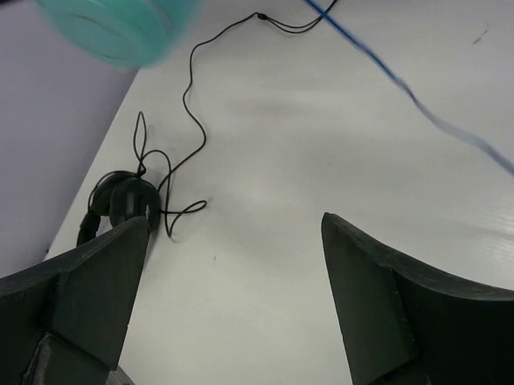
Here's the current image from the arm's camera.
### How far must the end effector move forward until its tips are level with the black headset @ (x=123, y=196) (centimeters)? Reply in plain English.
Counting only the direction the gripper points, the black headset @ (x=123, y=196) is ahead of the jaw tips by 21.5 cm.

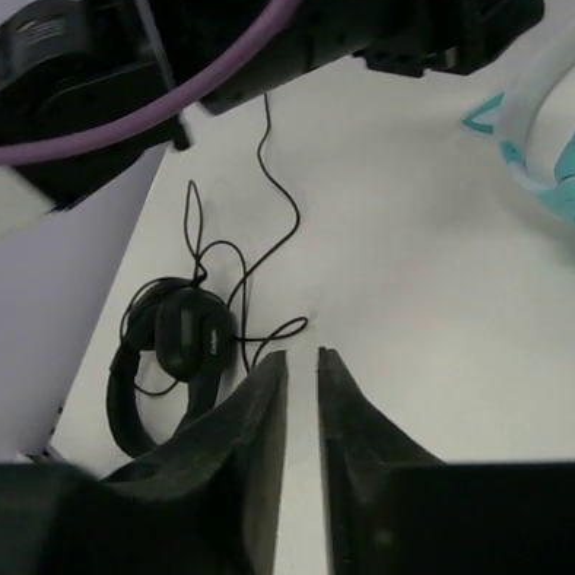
### How far must the end effector move forward until its tips are level with the black headset @ (x=181, y=323) (centimeters)? Reply in plain English.
Counting only the direction the gripper points, the black headset @ (x=181, y=323) is ahead of the jaw tips by 22.7 cm.

